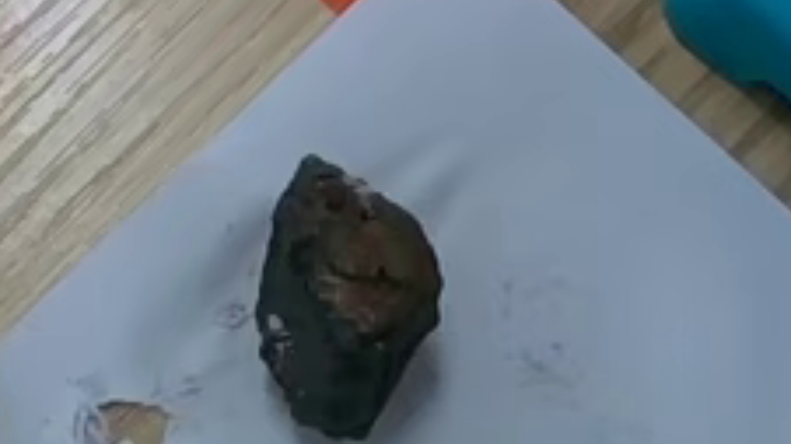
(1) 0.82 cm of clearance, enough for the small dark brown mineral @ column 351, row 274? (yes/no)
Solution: no
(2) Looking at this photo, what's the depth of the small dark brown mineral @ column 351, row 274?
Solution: Roughly 13.7 cm from the viewpoint.
